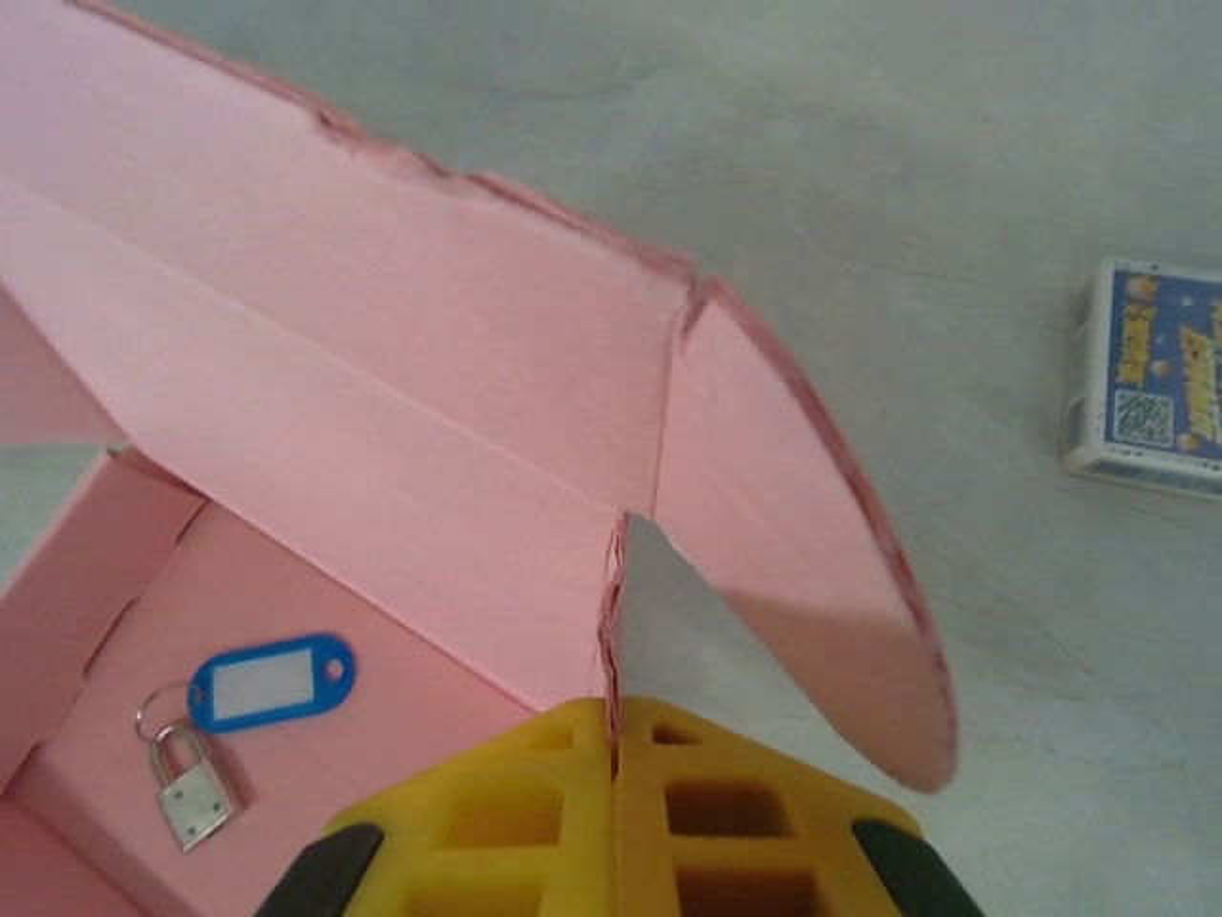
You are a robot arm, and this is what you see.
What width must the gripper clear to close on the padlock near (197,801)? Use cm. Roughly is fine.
about 2 cm
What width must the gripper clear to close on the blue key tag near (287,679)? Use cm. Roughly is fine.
about 2 cm
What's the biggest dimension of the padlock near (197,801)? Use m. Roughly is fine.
about 0.03 m
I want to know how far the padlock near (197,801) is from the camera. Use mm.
about 203 mm
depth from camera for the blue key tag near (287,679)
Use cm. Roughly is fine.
about 21 cm
